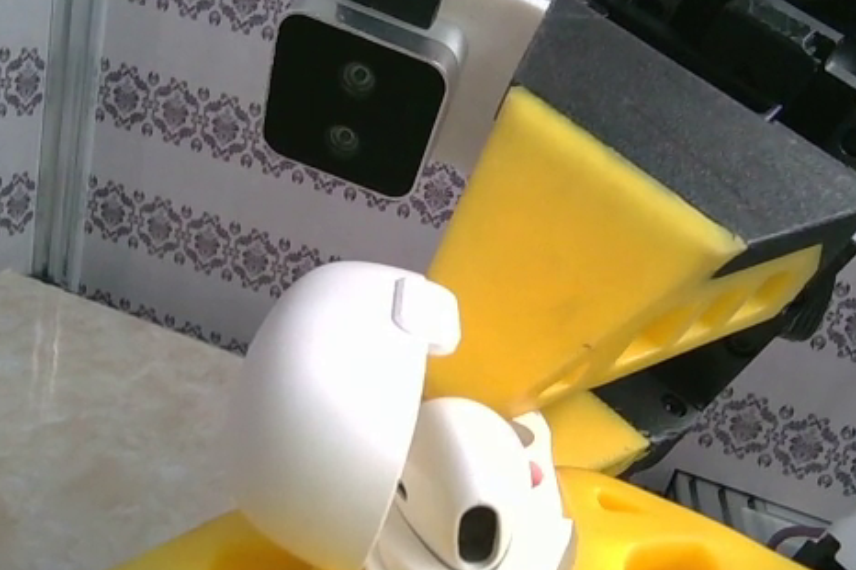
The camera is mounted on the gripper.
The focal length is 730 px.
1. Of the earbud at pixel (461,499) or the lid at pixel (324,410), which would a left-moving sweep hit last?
the lid
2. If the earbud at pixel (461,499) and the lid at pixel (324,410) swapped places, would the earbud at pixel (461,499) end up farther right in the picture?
no
